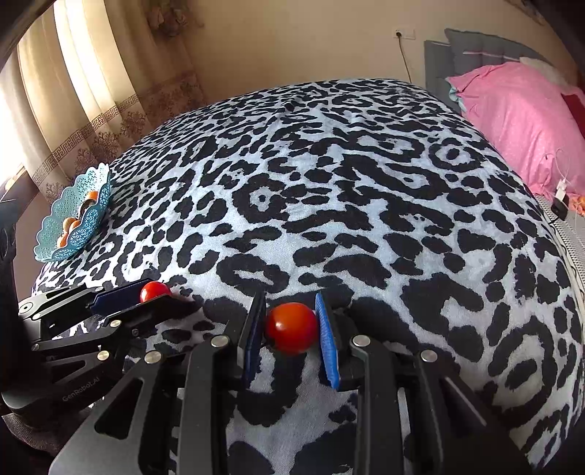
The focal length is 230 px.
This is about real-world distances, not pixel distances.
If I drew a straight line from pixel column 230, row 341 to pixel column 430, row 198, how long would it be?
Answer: 0.181 metres.
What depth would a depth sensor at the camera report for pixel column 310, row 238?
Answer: 0.163 metres.
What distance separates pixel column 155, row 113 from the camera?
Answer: 0.973 metres.
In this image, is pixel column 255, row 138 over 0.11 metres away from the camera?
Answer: Yes.
